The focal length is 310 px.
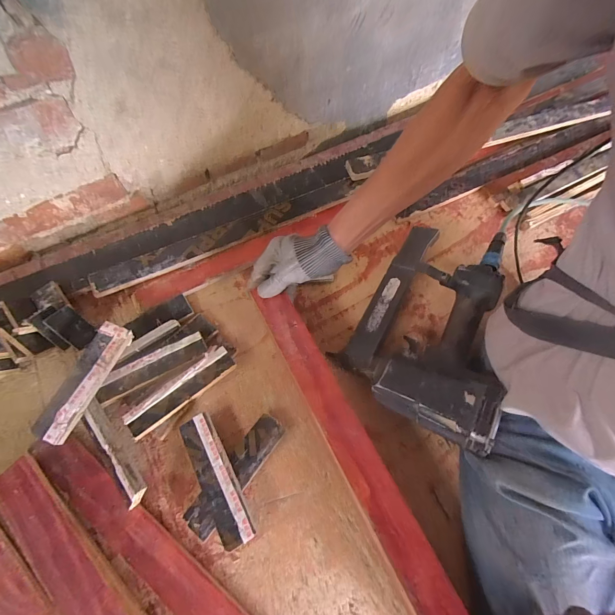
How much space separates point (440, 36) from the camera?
0.687m

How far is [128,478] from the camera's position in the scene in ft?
1.271

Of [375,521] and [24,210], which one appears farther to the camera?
[24,210]

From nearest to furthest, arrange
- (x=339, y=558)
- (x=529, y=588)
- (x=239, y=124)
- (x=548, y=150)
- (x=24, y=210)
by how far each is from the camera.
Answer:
(x=529, y=588), (x=339, y=558), (x=24, y=210), (x=239, y=124), (x=548, y=150)

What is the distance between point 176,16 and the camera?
426mm

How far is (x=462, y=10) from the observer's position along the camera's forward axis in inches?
25.66

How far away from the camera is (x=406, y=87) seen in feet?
2.479

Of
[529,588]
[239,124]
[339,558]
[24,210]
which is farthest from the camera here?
[239,124]

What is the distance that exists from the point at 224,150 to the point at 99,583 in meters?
0.684

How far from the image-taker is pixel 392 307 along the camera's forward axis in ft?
1.677

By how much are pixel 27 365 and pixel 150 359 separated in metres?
0.195

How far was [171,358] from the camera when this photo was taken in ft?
1.549

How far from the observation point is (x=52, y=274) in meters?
0.531

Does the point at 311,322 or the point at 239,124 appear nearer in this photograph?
the point at 311,322

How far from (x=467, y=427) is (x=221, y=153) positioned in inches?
25.05

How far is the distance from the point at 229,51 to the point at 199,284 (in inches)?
14.61

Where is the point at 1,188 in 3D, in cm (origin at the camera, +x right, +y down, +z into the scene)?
(-46.0, -17.8, 47.3)

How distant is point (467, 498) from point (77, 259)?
702mm

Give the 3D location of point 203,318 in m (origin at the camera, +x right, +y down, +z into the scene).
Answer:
(-0.173, 0.019, 0.523)

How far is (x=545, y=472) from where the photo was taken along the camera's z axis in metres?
0.346

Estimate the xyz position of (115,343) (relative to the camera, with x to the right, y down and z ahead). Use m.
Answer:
(-0.271, 0.051, 0.443)

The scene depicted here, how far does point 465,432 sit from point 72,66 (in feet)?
2.219
